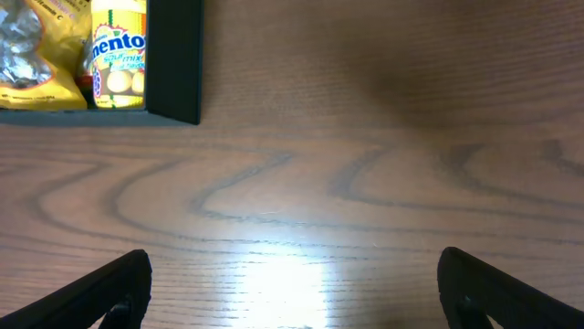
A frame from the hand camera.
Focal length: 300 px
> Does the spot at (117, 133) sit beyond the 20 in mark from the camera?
no
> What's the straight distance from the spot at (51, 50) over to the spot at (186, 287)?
~9.9 in
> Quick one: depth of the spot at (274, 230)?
~10.9 in
